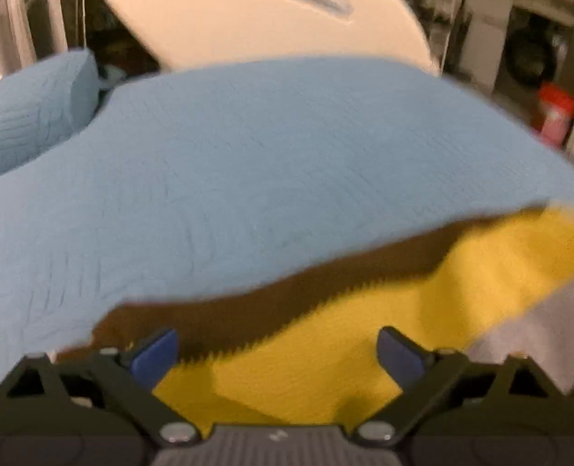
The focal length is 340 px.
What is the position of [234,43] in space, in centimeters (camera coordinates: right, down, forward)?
(-12.8, -47.7, 74.9)

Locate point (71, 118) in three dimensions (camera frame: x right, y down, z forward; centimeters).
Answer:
(-37.2, -20.8, 48.1)

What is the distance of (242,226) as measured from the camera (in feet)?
0.923

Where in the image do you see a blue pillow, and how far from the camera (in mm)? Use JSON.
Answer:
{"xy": [5, 125], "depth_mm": 420}

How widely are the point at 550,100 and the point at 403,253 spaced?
2.223m

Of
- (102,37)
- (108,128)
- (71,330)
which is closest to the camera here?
(71,330)

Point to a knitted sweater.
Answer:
(397, 307)

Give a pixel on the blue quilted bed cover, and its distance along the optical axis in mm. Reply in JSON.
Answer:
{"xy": [237, 156], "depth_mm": 367}

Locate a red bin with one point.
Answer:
(556, 111)

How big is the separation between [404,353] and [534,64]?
2784 mm

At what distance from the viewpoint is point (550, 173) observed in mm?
393

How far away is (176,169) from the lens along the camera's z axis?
0.349 metres

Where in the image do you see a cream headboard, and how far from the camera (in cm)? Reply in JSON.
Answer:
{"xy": [255, 11], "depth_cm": 70.6}

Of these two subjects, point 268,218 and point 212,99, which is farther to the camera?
point 212,99

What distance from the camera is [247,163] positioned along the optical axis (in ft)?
1.169

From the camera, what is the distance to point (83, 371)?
76mm

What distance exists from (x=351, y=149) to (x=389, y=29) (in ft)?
2.368

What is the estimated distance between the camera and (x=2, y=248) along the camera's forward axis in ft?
0.836

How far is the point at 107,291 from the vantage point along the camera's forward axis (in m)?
0.223

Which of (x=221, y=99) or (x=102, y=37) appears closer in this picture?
(x=221, y=99)

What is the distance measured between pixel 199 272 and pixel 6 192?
0.337 metres

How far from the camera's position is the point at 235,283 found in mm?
238
